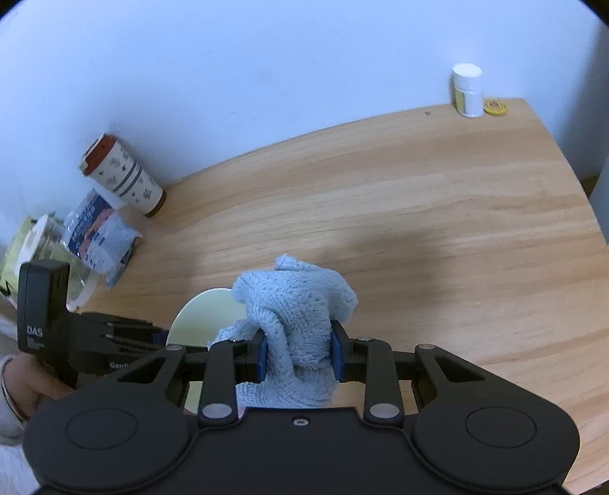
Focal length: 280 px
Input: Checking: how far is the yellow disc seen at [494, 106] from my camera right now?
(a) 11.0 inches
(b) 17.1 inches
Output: (a) 11.0 inches
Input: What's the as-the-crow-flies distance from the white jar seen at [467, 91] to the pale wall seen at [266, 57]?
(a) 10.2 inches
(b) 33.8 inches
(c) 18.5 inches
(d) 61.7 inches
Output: (a) 10.2 inches
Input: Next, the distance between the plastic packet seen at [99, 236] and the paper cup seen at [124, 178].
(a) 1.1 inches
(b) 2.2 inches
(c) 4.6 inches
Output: (c) 4.6 inches
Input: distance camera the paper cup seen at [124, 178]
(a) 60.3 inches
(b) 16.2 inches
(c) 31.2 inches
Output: (b) 16.2 inches
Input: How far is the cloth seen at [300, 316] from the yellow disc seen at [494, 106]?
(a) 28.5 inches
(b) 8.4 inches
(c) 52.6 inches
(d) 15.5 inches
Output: (d) 15.5 inches
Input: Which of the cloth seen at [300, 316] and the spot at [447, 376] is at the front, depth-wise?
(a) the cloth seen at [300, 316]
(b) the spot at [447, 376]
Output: (b) the spot at [447, 376]
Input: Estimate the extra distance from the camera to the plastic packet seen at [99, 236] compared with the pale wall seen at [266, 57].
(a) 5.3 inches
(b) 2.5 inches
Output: (a) 5.3 inches
